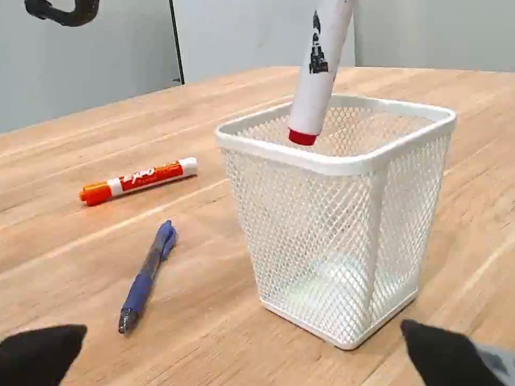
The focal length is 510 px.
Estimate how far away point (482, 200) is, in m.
0.408
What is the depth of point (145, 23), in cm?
229.4
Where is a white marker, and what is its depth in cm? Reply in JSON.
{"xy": [334, 21], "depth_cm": 23.7}
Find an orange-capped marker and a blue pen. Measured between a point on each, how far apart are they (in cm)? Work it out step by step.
Orange-capped marker: at (139, 180), depth ≈ 50.1 cm
Blue pen: at (149, 274), depth ≈ 34.2 cm
Gap in the image plane ≈ 7.8 cm
Depth gap = 50.1 − 34.2 = 15.9 cm
Total distance = √(gap in the image plane² + depth gap²) = √(7.8² + 15.9²) = 17.7 cm
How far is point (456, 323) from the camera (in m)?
0.273
